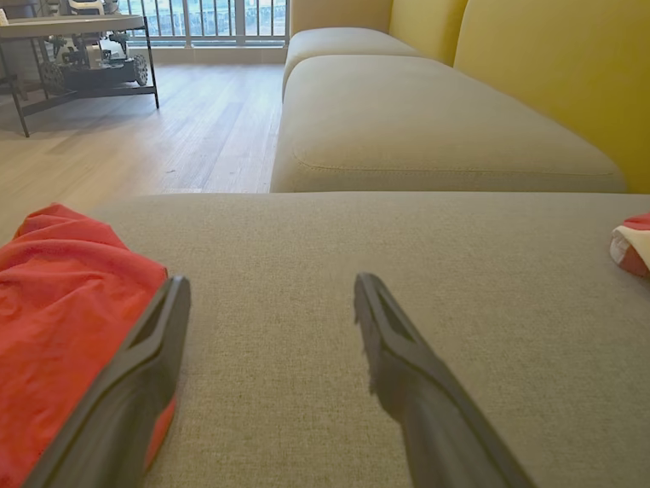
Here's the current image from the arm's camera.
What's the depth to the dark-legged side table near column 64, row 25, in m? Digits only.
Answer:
1.457
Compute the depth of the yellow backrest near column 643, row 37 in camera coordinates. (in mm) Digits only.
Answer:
683
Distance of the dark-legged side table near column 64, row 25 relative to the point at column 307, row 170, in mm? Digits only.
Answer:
1468
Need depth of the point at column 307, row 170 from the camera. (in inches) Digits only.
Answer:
26.2
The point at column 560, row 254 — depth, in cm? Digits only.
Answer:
37.1
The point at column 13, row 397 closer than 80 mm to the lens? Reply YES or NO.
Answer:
NO
